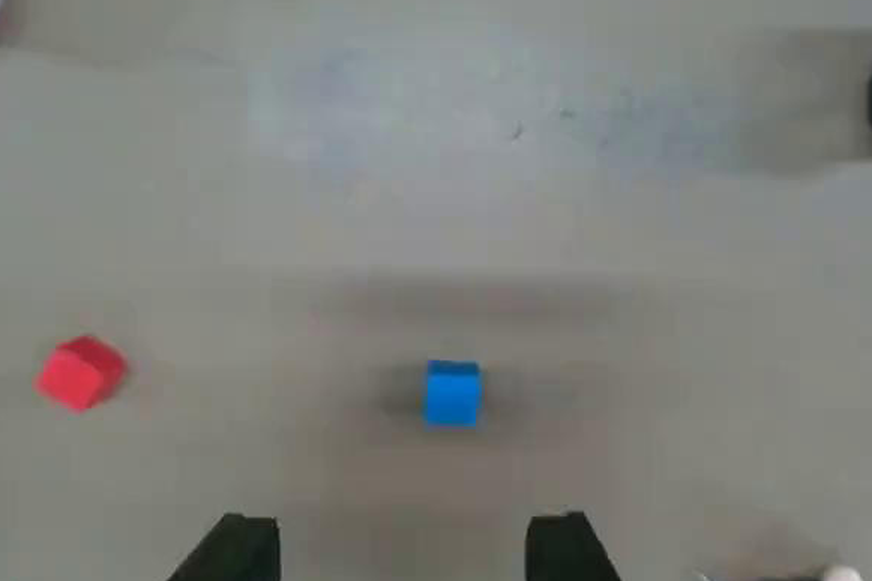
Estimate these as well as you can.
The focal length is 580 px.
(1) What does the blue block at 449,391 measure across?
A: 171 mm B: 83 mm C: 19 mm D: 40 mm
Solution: D: 40 mm
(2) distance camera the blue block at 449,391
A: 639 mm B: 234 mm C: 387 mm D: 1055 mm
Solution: C: 387 mm
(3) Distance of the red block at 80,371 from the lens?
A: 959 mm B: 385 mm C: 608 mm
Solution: B: 385 mm
